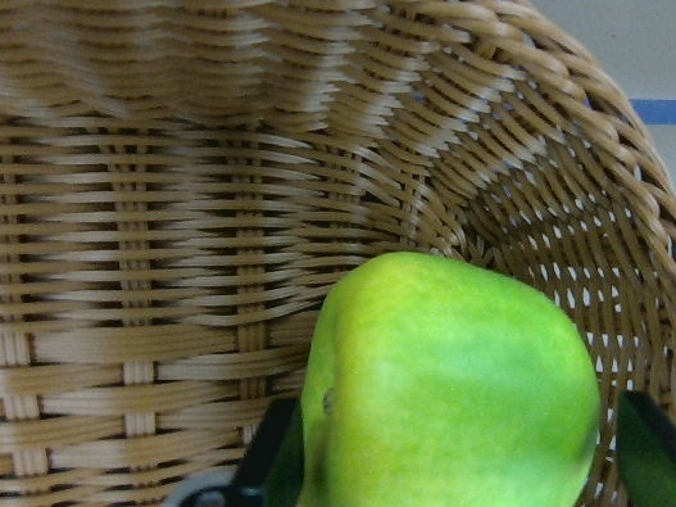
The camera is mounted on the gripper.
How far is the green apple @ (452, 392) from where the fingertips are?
Around 2.2 cm to the green apple @ (452, 392).
